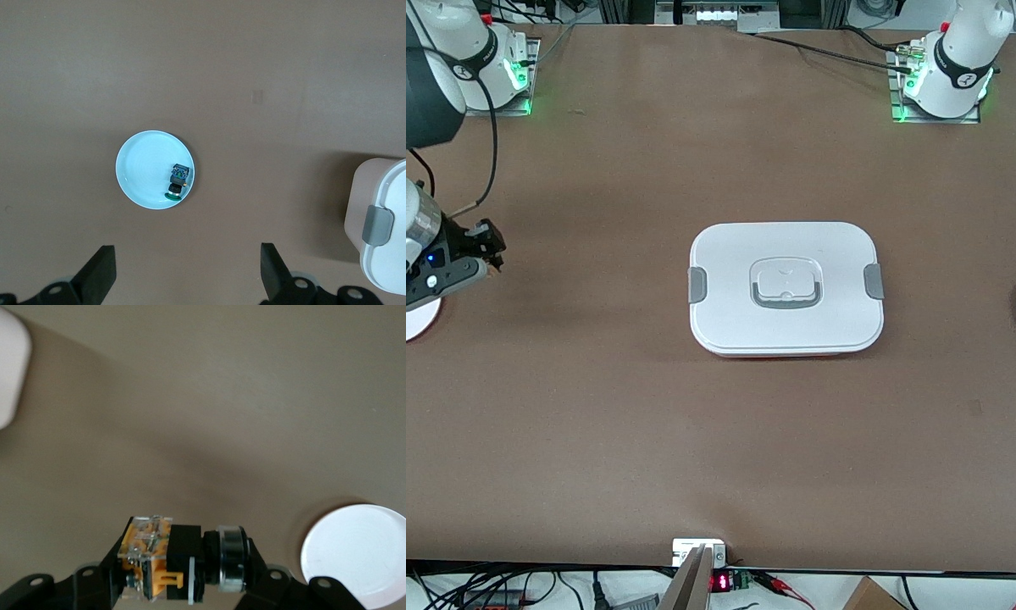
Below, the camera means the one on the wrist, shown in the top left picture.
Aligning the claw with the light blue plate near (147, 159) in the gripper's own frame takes 0.13 m to the left and 0.02 m up.
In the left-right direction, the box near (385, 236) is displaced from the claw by 0.31 m to the right.
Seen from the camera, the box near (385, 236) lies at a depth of 0.41 m.
